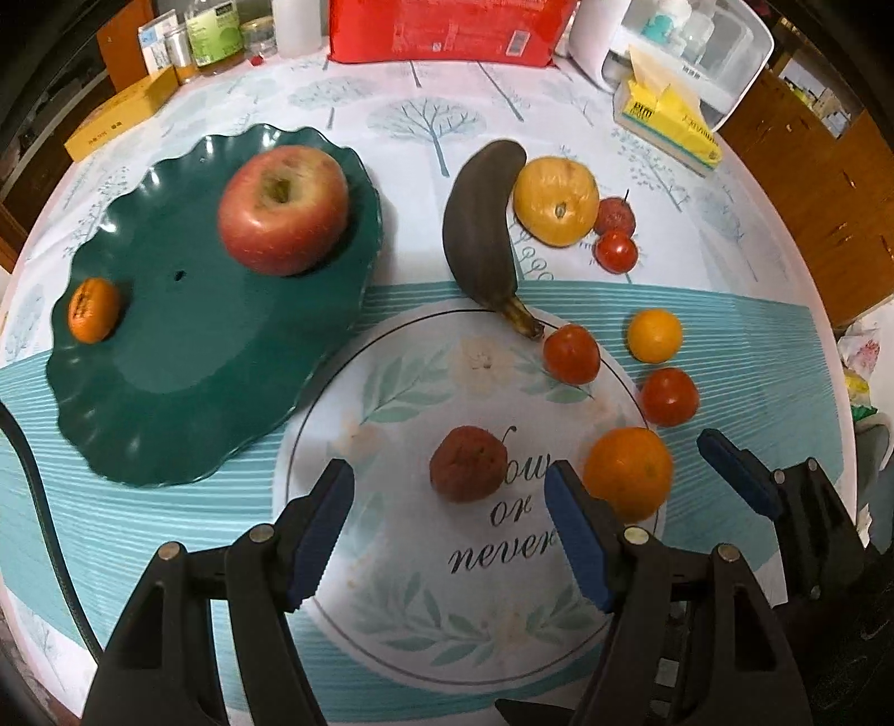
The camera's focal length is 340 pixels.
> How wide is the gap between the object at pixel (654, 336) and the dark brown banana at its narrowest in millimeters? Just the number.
52
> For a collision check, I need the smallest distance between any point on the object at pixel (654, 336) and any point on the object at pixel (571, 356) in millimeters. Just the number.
34
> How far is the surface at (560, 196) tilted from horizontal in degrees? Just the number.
63
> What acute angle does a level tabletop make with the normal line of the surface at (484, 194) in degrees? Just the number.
79
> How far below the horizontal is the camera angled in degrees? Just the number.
69
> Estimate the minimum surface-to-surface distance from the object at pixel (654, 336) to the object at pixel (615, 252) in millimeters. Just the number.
35
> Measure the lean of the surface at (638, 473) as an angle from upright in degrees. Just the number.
75
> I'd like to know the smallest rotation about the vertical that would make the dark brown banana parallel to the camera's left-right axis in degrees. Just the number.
89
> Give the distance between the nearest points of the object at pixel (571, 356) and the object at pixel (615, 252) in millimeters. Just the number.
66
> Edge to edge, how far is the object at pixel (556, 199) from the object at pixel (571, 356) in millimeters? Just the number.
58
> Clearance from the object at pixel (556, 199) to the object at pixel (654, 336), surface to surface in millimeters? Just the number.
54
